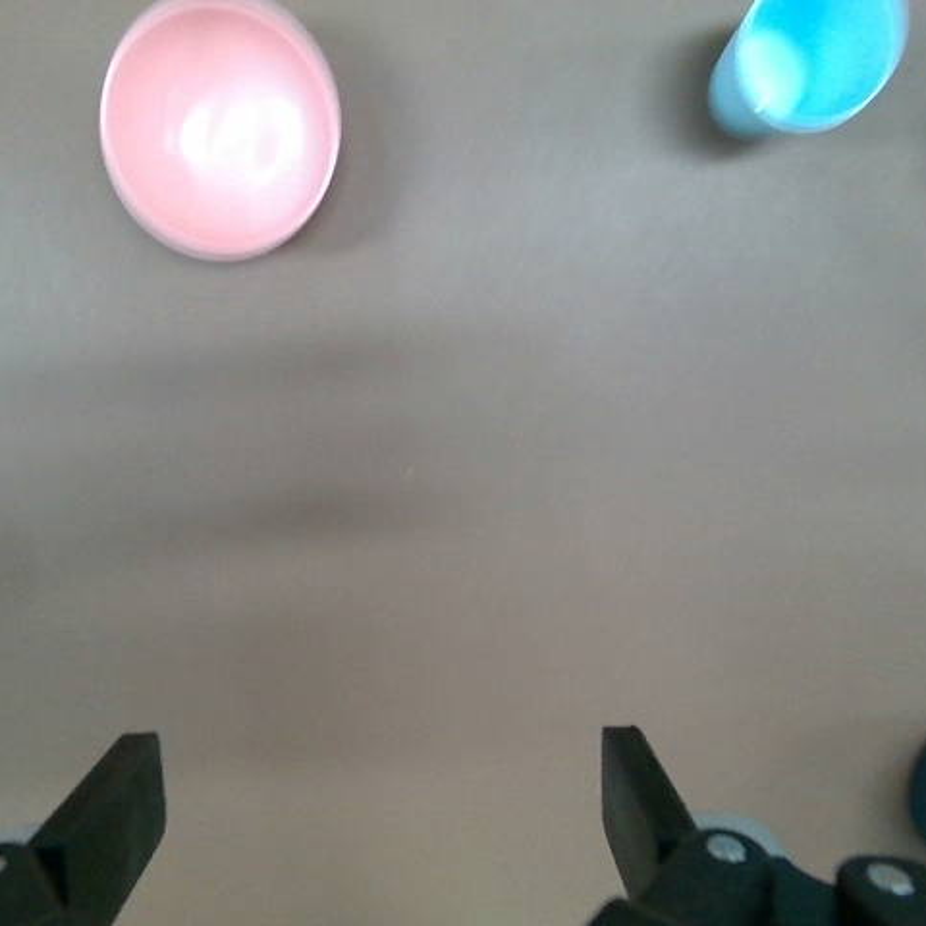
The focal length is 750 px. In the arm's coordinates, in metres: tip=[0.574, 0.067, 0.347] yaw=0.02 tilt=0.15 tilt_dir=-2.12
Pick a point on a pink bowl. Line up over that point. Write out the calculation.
Pink bowl: at (218, 101)
Spot straight below the gripper: (454, 432)
Error right in the image ~ -0.139 m
Error up in the image ~ 0.205 m
Image right, in the arm's axes = (cos(yaw), sin(yaw)) = (cos(0.02), sin(0.02)) = (1.000, 0.020)
Image up, in the arm's axes = (-sin(yaw), cos(yaw)) = (-0.020, 1.000)
Move = error right * image right + error up * image up = -0.139 * (1.000, 0.020) + 0.205 * (-0.020, 1.000) = (-0.143, 0.202) m
New position = tip + move = (0.574, 0.067) + (-0.143, 0.202) = (0.431, 0.269) m
Length of the move = sqrt((-0.143)**2 + 0.202**2) = 0.247 m
Lined up before moving (within 0.02 m)? 0.247 >= 0.02, so no
